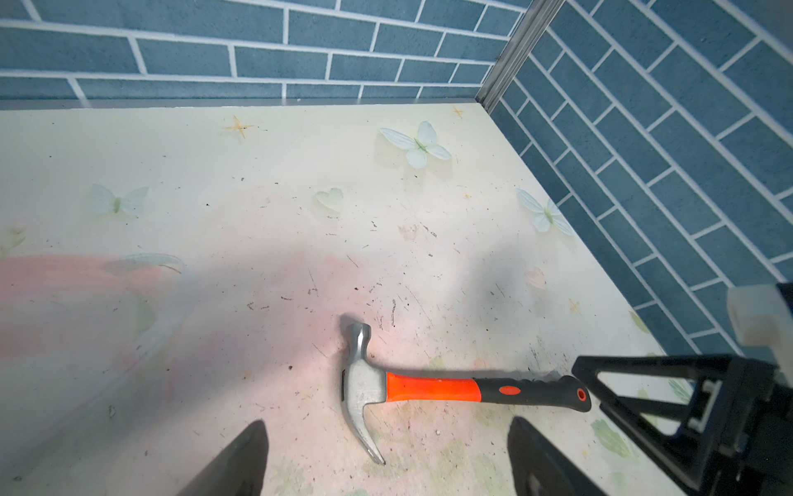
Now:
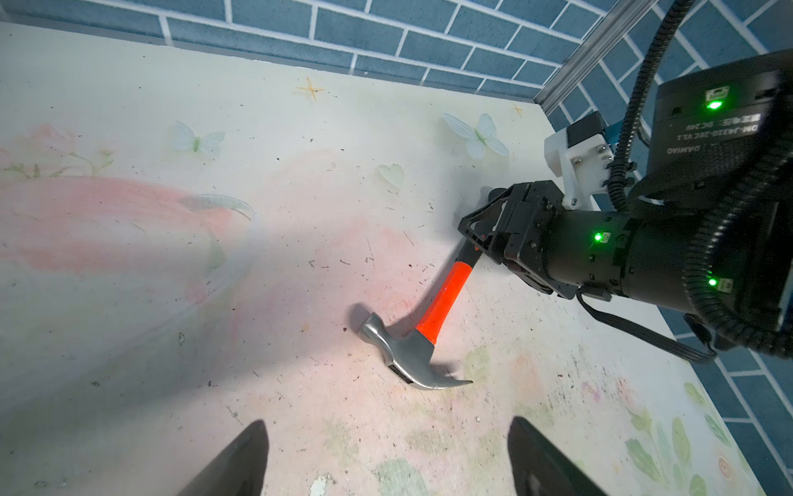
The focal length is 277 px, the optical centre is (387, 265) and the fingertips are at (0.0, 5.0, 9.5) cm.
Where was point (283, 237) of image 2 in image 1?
[218, 285]
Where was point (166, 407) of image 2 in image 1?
[99, 488]
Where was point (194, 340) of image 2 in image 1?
[126, 410]
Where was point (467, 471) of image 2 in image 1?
[431, 487]
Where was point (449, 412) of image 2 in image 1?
[407, 431]
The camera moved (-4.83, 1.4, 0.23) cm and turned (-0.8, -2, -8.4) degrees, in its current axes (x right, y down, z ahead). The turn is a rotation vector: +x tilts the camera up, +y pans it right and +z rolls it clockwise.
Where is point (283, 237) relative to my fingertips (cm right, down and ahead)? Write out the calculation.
Match in image 1: (218, 285)
Lens distortion: small
Corrected for the turn = (218, 285) rotated by (0.8, 2, 8.4) degrees = (230, 257)
Disparity in x = 230 - 283 = -53 px
Pixels from centre = 230 - 387 = -157 px
Depth = (focal length * move right - pixels from centre * move ahead) / disparity = (277 * (-4.83) - (-157) * 0.23) / (-53) = (-1337.91 - (-36.11)) / (-53) = -1301.8 / (-53) = 24.6 cm
Right of the camera ≈ -9.2 cm
Down from the camera ≈ -2.3 cm
From the fingertips = (right, down, depth) - fingertips = (-9.2, -2.3, 24.6) - (0.0, 5.0, 9.5) = (-9.2, -7.3, 15.1) cm
Would closing now pinch that exact spot? no
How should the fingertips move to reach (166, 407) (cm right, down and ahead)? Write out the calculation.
Match in image 1: (99, 488)
Lens distortion: small
Corrected for the turn = (99, 488) rotated by (0.8, 2, 8.4) degrees = (94, 432)
Disparity in x = 94 - 166 = -72 px
Pixels from centre = 94 - 387 = -293 px
Depth = (focal length * move right - pixels from centre * move ahead) / disparity = (277 * (-4.83) - (-293) * 0.23) / (-72) = (-1337.91 - (-67.39)) / (-72) = -1270.52 / (-72) = 17.6 cm
Right of the camera ≈ -14.0 cm
Down from the camera ≈ 8.4 cm
From the fingertips = (right, down, depth) - fingertips = (-14.0, 8.4, 17.6) - (0.0, 5.0, 9.5) = (-14.0, 3.4, 8.1) cm
Would closing now pinch that exact spot? no
